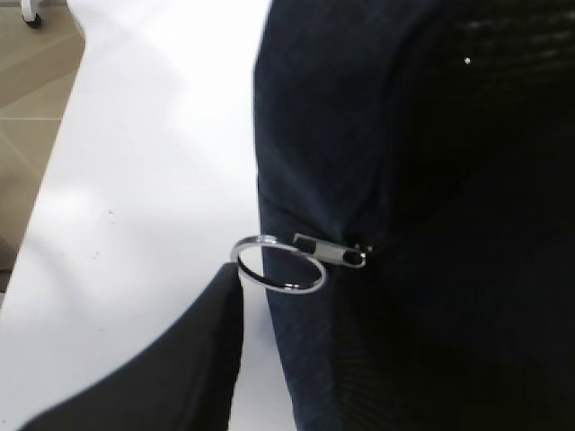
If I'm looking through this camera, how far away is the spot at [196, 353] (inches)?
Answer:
Approx. 3.0 in
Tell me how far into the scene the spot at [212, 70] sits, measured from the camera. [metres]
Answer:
Approx. 0.291 m
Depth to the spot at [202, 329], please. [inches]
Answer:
Approx. 3.3 in
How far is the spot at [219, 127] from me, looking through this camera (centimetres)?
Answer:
Approx. 26.3 cm
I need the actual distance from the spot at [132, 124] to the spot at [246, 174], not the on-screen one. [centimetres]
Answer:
Approx. 7.6 cm
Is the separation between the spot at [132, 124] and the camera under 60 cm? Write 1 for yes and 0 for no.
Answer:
1
